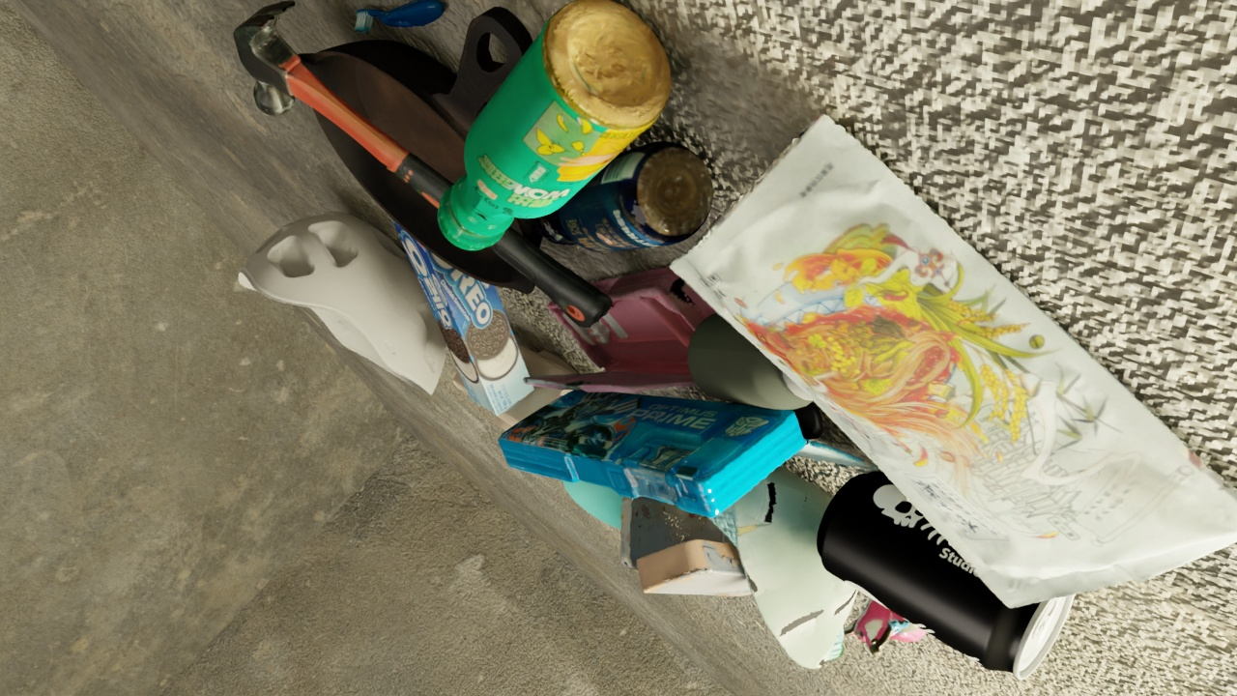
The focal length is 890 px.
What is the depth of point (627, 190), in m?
0.508
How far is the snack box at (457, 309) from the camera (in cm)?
89.0
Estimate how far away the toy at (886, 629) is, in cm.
83.1
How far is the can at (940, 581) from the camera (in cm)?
58.2
